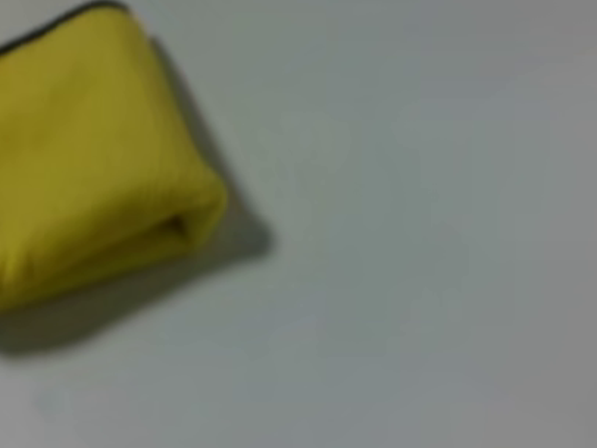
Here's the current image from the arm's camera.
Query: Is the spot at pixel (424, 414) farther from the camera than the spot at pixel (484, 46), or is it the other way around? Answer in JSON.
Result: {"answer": "spot at pixel (484, 46)"}
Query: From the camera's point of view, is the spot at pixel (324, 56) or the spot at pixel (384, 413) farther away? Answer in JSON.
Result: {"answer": "spot at pixel (324, 56)"}
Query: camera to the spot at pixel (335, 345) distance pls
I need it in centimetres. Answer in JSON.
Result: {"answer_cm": 41.2}
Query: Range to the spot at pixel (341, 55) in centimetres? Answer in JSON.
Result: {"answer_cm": 51.4}
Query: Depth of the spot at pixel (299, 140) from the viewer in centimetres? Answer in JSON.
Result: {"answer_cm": 48.1}
